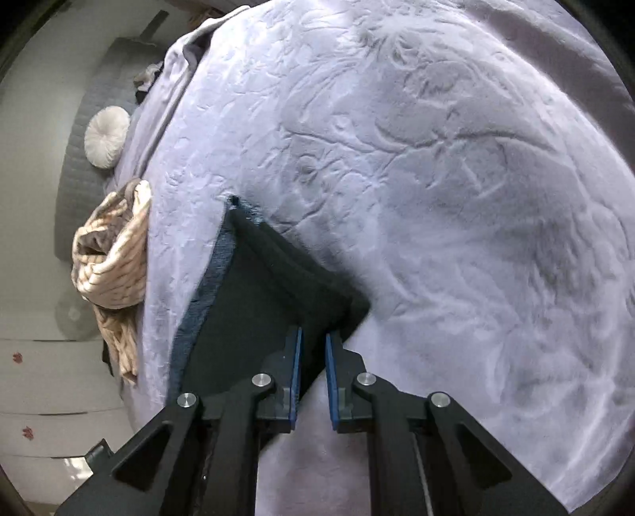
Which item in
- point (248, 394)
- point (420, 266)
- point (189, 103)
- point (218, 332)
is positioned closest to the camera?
point (248, 394)

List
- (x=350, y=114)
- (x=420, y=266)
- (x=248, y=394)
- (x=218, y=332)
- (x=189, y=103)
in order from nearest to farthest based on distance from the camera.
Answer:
(x=248, y=394) < (x=420, y=266) < (x=350, y=114) < (x=218, y=332) < (x=189, y=103)

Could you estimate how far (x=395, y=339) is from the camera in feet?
0.340

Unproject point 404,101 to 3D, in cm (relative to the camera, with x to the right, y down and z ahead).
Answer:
(4.7, -8.6, 9.6)

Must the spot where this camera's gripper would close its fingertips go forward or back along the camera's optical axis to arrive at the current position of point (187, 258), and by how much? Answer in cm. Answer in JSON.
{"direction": "forward", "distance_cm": 11.1}

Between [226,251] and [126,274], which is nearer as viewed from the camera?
[226,251]

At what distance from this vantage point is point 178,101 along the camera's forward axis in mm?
414

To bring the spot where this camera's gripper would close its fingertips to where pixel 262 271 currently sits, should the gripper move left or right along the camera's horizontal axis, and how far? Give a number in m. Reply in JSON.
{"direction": "left", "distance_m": 0.031}

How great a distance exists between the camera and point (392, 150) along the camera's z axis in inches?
4.15

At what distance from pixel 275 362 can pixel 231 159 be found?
18.7 cm

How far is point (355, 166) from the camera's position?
0.122 meters

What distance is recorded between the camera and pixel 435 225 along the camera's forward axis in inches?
3.66

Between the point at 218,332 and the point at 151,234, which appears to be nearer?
the point at 218,332

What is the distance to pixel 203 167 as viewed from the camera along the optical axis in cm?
23.0

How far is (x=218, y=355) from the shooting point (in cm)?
16.6

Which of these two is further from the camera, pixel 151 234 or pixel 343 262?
pixel 151 234

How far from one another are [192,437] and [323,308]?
0.274 ft

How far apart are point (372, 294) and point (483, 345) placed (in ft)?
0.188

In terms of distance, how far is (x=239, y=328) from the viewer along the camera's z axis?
15.1 cm

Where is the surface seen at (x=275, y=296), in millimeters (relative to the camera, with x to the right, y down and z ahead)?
(-21, 14, 136)

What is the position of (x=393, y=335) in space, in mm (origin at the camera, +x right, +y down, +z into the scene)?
(37, 29, 105)

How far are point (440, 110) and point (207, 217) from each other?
21.1cm

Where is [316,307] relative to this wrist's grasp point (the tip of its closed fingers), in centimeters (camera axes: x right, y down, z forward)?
(0.1, -1.9, -0.9)

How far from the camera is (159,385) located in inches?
12.62

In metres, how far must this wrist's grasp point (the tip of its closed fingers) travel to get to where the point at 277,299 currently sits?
0.029

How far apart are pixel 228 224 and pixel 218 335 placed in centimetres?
8.2

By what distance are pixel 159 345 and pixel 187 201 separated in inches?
8.20
